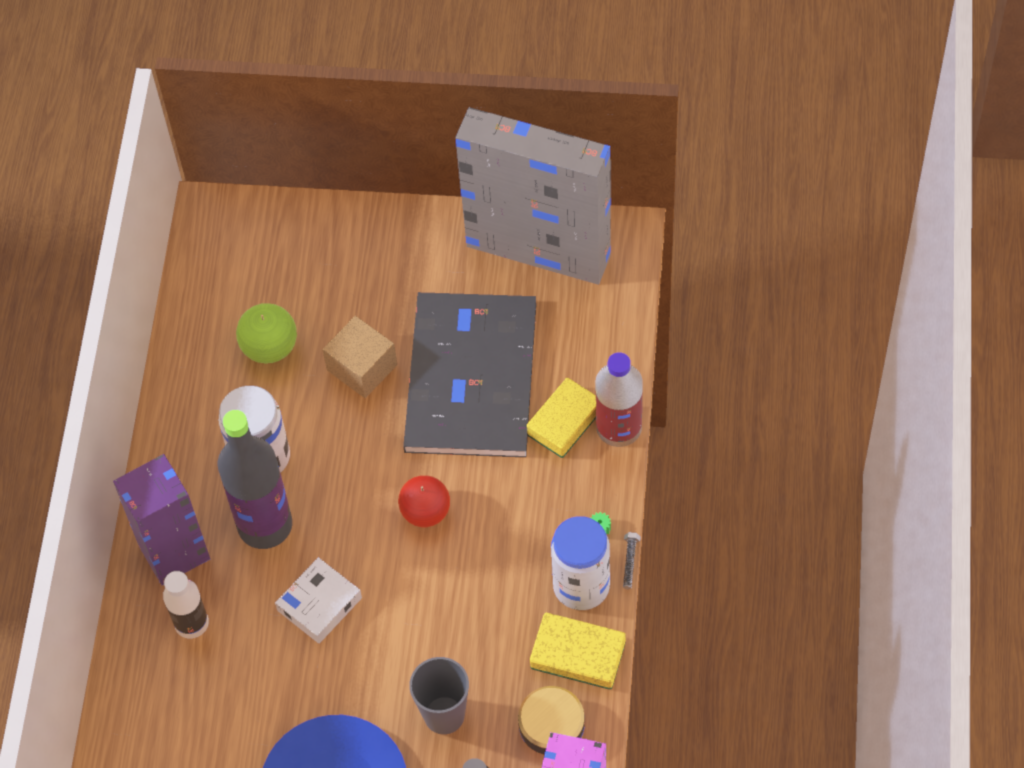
Operator: distance from camera to the cup at <440, 693>, in m? Digits only.
Robot: 3.24
Operator: Measure the straight-line distance from the sponge at <578, 651> to the cup at <440, 693>. [m] Digits only.
Robot: 0.19
Operator: In this picture, how far from the camera is the bottle at <619, 402>, in m? Digits only.
Robot: 3.30
Operator: Between the sponge at <578, 651> and pixel <508, 67>, which is nearer the lens?
Robot: sponge at <578, 651>
